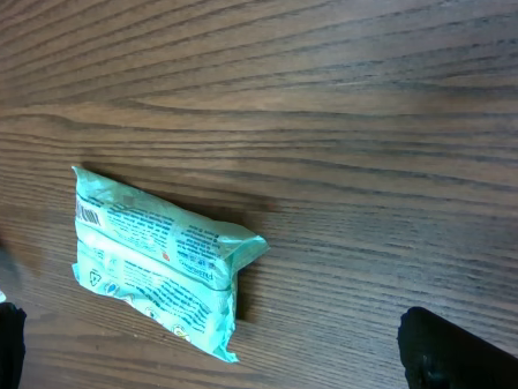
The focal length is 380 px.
**Question:** The barcode at x=84, y=214: still ahead of the fingertips after they advance 20 cm in the direction they face? Write 1 for yes and 0 for no.
**Answer:** 0

**Question:** Along the gripper's pointing direction, would the mint-green plastic packet at x=162, y=257 lie beyond a 20 cm advance? Write 1 for yes and 0 for no.
**Answer:** 0

**Question:** Can you confirm the jaws are lined up with the mint-green plastic packet at x=162, y=257 to within 4 cm? Write 1 for yes and 0 for no.
**Answer:** 0

**Question:** Which direction, left or right, aligns the end effector with the barcode at x=84, y=214? Reply in plain English.
**Answer:** For alignment with the barcode at x=84, y=214, the direction of travel is left.

